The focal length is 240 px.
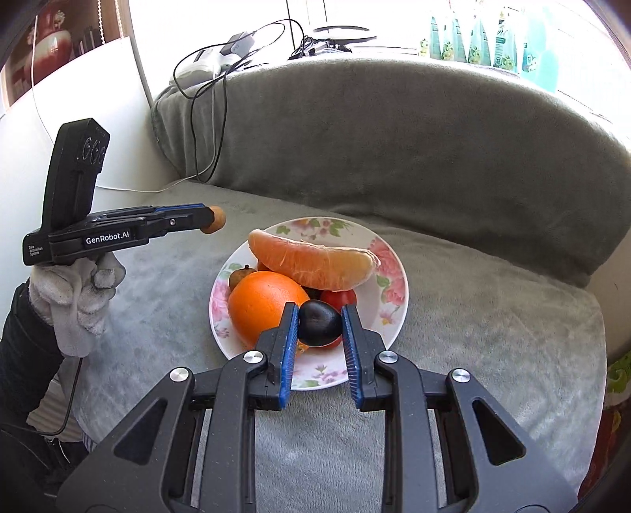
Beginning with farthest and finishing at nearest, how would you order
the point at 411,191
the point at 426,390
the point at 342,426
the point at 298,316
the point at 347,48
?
1. the point at 347,48
2. the point at 411,191
3. the point at 342,426
4. the point at 298,316
5. the point at 426,390

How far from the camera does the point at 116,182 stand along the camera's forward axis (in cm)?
36.9

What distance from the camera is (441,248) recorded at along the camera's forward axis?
25.3 cm

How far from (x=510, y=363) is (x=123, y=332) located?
0.423 m

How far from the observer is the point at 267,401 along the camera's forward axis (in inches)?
2.58

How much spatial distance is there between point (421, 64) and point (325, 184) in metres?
0.202

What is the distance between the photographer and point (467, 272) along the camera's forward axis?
0.225 m

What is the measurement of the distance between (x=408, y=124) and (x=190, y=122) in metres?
0.361

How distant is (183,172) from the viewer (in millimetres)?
476

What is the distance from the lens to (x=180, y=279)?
0.901 ft

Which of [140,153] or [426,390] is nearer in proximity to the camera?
[426,390]

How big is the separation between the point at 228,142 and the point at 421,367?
39.9 centimetres

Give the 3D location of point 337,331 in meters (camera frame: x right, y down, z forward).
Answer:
(0.010, 0.041, 0.116)

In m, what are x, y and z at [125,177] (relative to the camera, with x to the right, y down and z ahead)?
(-0.411, -0.153, 0.385)

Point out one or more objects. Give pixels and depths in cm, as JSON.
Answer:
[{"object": "floral plate", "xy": [394, 292], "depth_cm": 19.6}, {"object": "small brown round fruit", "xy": [217, 221], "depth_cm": 20.4}, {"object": "peeled pomelo wedge", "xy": [312, 261], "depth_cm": 18.9}, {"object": "dark purple plum", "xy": [320, 324], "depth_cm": 11.4}]

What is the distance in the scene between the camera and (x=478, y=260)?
0.232 metres

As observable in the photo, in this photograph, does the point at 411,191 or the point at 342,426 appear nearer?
the point at 342,426

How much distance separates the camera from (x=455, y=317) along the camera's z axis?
19.5 centimetres
